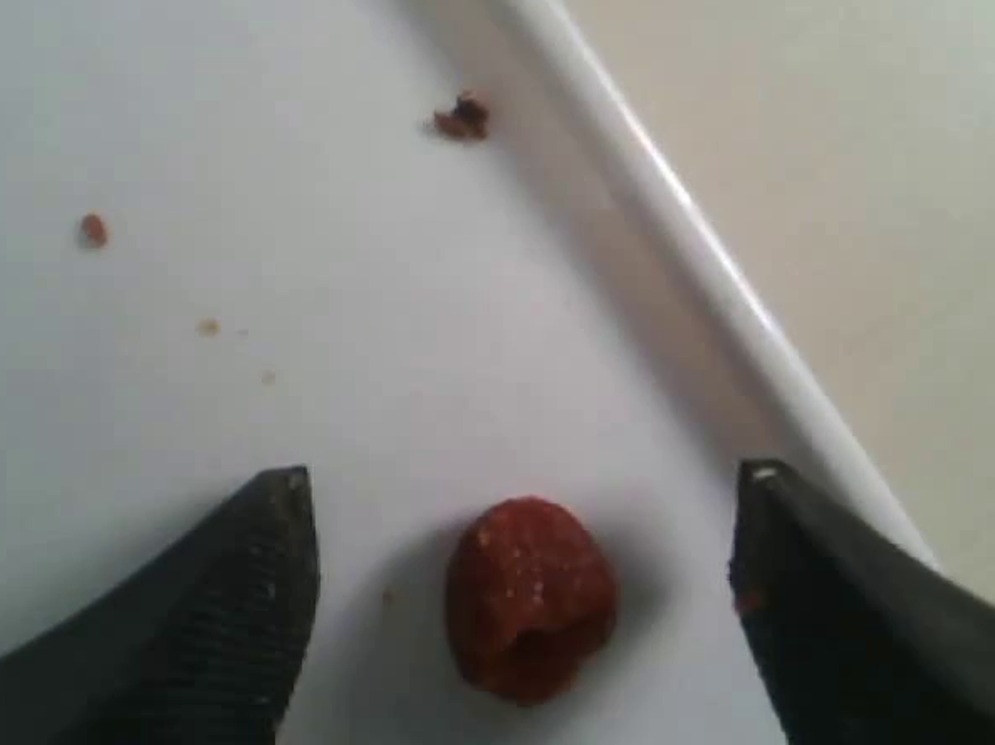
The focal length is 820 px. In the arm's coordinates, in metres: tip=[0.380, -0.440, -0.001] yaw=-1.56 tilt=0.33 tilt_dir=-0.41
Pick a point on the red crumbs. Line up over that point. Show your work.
Red crumbs: at (463, 116)
Where the gripper would land: (525, 525)
Offset right in the picture ≈ -0.007 m
Offset up in the picture ≈ 0.061 m
Picture right, in the arm's axes = (cos(yaw), sin(yaw)) = (cos(-1.56), sin(-1.56)) = (0.011, -1.000)
Picture up, in the arm's axes = (-sin(yaw), cos(yaw)) = (1.000, 0.011)
Move = offset right * picture right + offset up * picture up = -0.007 * (0.011, -1.000) + 0.061 * (1.000, 0.011) = (0.061, 0.008) m
New position = tip + move = (0.380, -0.440) + (0.061, 0.008) = (0.441, -0.432) m
Distance to move = sqrt(0.061^2 + 0.008^2) = 0.062 m
Lined up before moving (within 0.02 m)? 0.062 >= 0.02, so no
